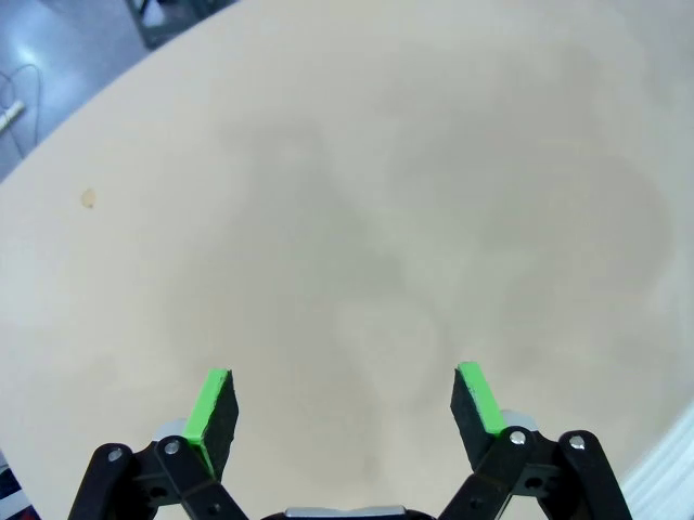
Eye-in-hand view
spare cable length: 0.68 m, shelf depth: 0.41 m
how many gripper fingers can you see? Two gripper fingers are visible.
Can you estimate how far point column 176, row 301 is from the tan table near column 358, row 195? About 0.162m, straight-line.
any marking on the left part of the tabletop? Yes, there's a small tan-brown spot on it.
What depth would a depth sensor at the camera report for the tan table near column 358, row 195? The camera is 0.293m from the tan table near column 358, row 195.
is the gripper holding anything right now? No, it's empty.
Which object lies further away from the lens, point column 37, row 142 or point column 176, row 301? It's point column 37, row 142.
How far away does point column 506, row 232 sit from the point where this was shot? 0.290m.
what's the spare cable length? 0.68 m
